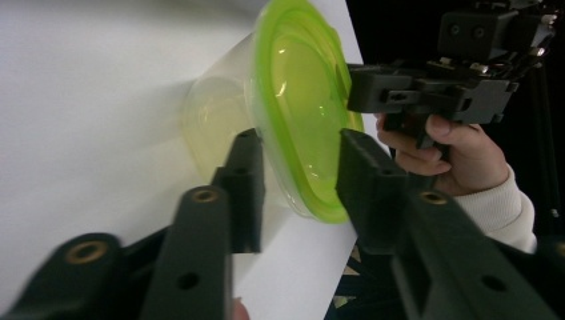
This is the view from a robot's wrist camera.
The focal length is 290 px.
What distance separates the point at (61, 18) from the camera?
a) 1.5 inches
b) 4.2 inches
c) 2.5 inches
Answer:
b
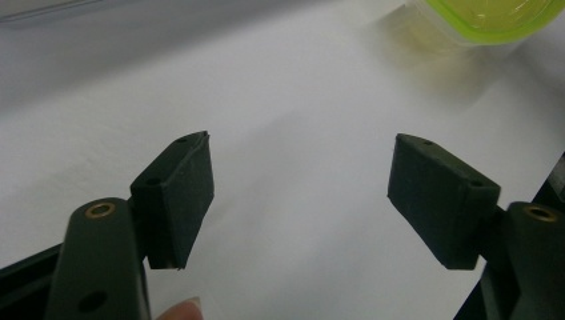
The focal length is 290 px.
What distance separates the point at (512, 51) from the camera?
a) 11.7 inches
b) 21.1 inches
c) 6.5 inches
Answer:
a
